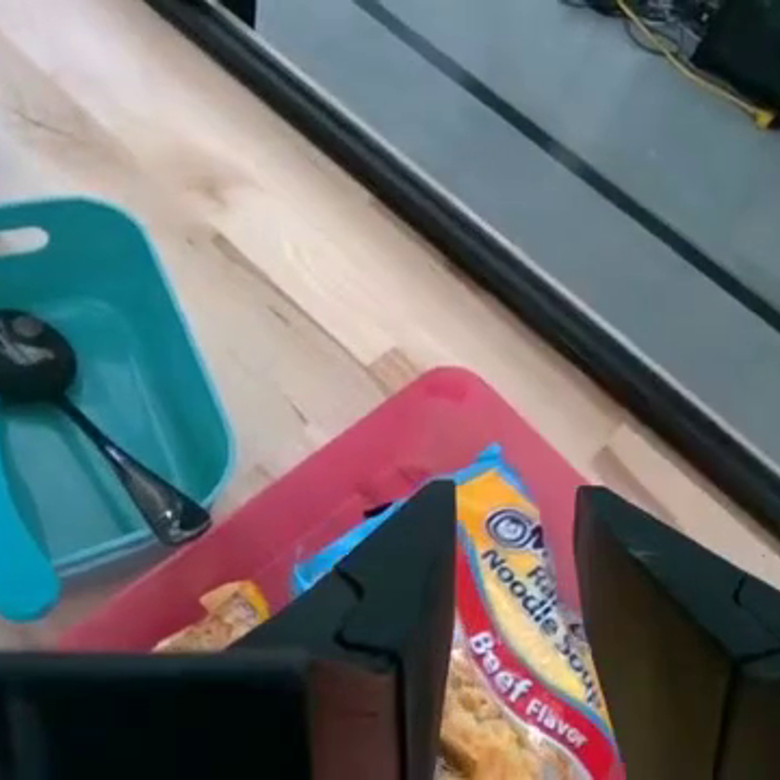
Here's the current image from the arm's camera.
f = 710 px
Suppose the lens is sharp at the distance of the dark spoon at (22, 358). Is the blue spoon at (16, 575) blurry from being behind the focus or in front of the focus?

in front of the focus

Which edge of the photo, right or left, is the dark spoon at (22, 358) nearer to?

left

